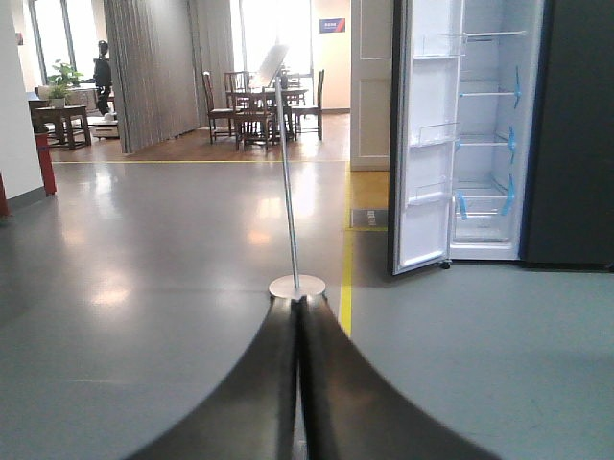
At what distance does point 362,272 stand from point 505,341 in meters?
0.795

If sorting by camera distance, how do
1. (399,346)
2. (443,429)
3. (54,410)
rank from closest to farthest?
(443,429) < (54,410) < (399,346)

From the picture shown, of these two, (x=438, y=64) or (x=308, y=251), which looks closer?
(x=438, y=64)

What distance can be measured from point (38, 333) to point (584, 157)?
251.7cm

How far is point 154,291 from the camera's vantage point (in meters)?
2.301

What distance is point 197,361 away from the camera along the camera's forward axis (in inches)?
67.53

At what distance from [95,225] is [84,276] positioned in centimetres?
93.5

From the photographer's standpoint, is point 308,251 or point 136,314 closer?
point 136,314

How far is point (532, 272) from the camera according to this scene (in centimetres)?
232.2

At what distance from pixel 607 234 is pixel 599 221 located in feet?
0.259

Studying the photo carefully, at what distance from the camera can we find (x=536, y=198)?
2289mm

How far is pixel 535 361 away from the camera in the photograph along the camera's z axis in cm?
163.1

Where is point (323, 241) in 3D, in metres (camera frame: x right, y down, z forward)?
(0.177, 0.204, 2.883)

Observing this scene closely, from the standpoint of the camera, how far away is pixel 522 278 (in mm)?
2266

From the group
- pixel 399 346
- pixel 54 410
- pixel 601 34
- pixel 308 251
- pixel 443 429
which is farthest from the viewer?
pixel 308 251

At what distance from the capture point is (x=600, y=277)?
2.239 meters

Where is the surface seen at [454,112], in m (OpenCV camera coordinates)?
(0.727, -0.437, 2.172)

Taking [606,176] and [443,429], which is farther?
[606,176]

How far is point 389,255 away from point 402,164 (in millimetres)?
455

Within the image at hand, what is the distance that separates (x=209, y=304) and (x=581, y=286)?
1681mm

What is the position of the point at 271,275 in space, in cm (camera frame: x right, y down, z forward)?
(-12.0, 34.2, 241.7)

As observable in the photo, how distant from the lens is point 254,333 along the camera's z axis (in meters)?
1.882

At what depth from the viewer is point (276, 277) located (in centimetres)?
238.4
